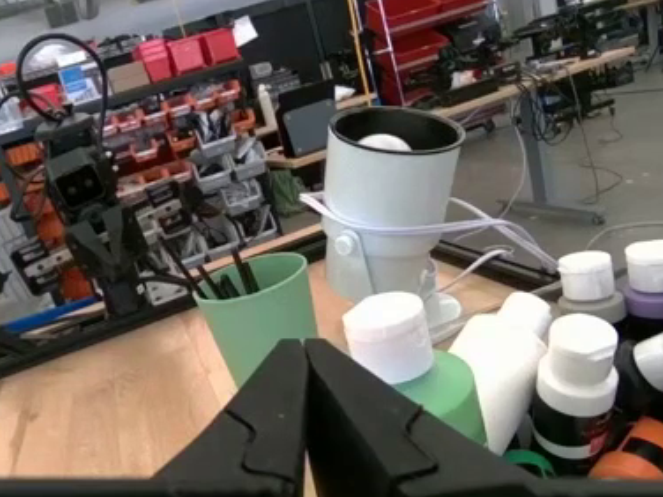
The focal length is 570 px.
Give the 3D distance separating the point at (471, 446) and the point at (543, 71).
2928 mm.
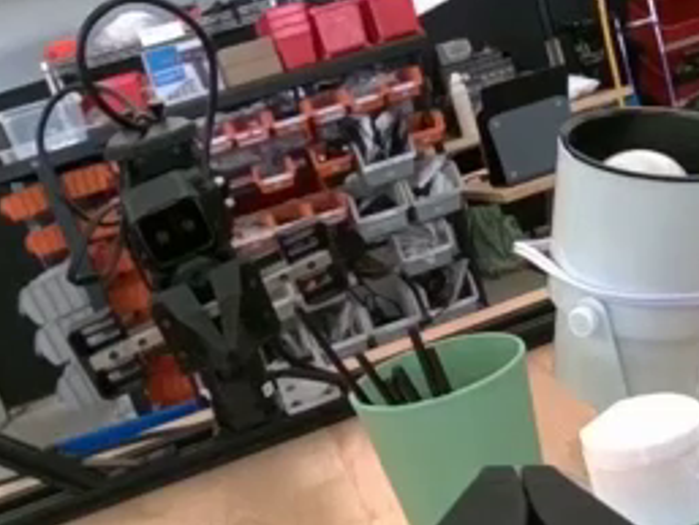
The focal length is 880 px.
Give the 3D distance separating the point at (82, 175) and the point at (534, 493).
2563 mm.
